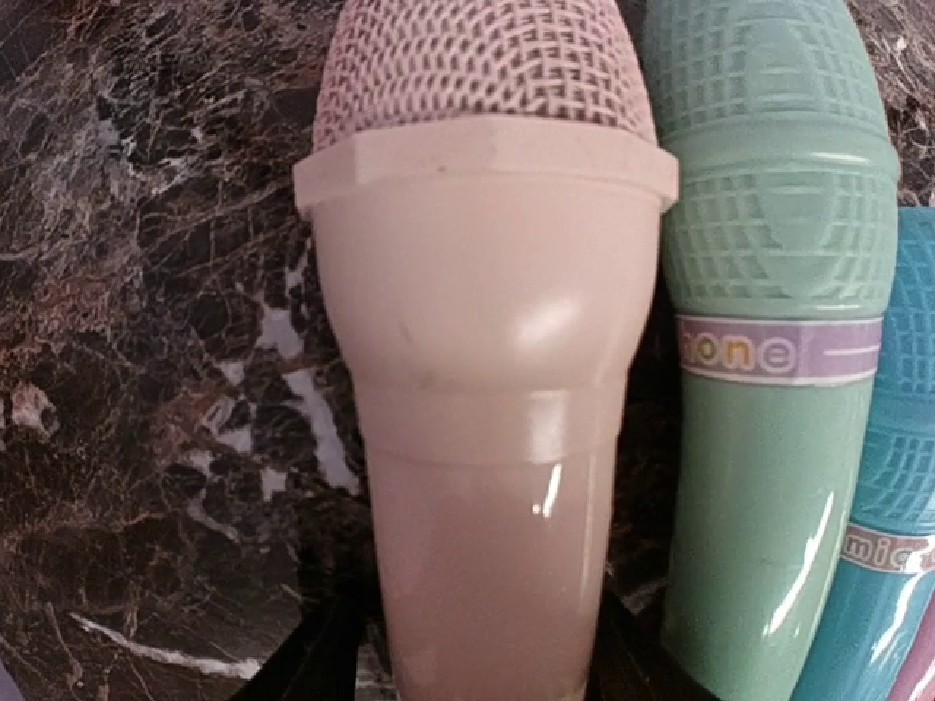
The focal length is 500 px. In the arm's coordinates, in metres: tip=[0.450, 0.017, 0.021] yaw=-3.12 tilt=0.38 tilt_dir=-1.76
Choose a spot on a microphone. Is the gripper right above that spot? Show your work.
Microphone: pixel (488, 183)
Going straight down, the gripper lands at: (465, 607)
Error right in the picture ≈ 0.000 m
Error up in the picture ≈ 0.073 m
Picture right, in the arm's axes = (cos(yaw), sin(yaw)) = (cos(-3.12), sin(-3.12)) = (-1.000, -0.022)
Picture up, in the arm's axes = (-sin(yaw), cos(yaw)) = (0.022, -1.000)
Move = error right · picture right + error up · picture up = 0.000 · (-1.000, -0.022) + 0.073 · (0.022, -1.000) = (0.002, -0.073) m
Target = tip + move = (0.450, 0.017) + (0.002, -0.073) = (0.452, -0.056) m
Length of the move = √(0.002² + (-0.073)²) = 0.073 m
Lined up (within 0.02 m)? 0.073 ≥ 0.02, so no
